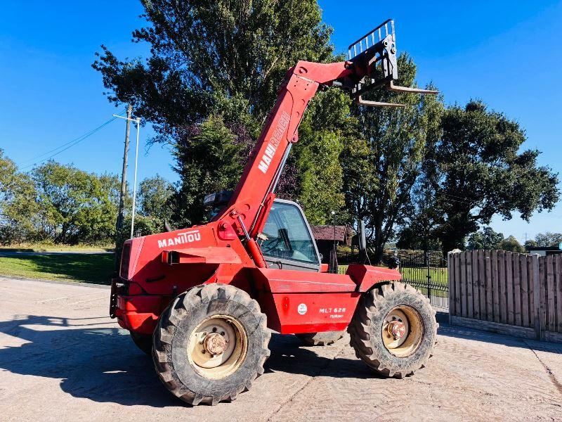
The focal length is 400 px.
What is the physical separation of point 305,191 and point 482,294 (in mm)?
13070

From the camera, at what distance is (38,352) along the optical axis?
21.0 feet

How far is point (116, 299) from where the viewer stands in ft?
18.1

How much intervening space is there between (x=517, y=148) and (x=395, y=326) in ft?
131

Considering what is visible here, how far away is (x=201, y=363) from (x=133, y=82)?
23.0 metres

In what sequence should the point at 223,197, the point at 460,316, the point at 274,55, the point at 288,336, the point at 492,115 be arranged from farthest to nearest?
1. the point at 492,115
2. the point at 274,55
3. the point at 460,316
4. the point at 288,336
5. the point at 223,197

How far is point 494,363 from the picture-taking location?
648cm

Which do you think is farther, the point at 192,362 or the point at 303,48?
the point at 303,48

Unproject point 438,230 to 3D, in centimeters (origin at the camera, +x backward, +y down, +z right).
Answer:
(-3794, 182, 1488)

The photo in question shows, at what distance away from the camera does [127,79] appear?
939 inches

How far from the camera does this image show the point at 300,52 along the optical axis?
22438 millimetres

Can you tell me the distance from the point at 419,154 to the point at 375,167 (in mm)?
3713

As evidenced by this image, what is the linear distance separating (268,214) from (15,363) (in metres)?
4.22

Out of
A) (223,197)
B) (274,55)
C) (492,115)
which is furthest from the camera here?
(492,115)

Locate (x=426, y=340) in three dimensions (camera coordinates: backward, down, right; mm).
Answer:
(-5777, 1852, 2095)

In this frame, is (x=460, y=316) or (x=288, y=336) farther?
(x=460, y=316)

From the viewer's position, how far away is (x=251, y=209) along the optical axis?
18.3 feet

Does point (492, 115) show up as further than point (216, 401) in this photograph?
Yes

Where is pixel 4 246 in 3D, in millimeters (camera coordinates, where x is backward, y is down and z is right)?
(-47594, 4199, -32723)

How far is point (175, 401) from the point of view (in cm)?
451

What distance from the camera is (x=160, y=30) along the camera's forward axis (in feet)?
79.3

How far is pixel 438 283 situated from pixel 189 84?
1816 centimetres

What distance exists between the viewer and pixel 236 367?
182 inches
